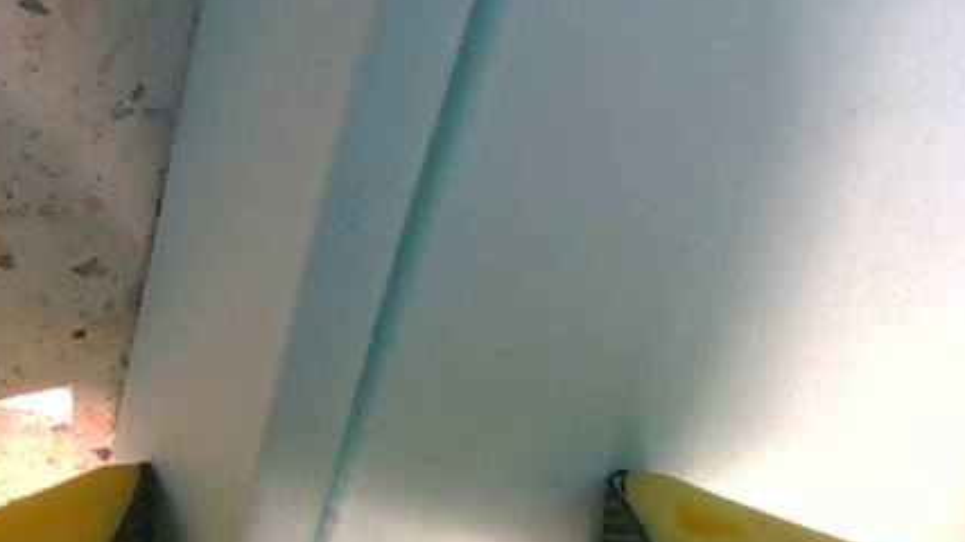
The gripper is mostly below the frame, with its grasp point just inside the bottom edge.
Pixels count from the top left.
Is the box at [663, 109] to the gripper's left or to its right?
right
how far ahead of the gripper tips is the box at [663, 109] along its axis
~0.009 meters
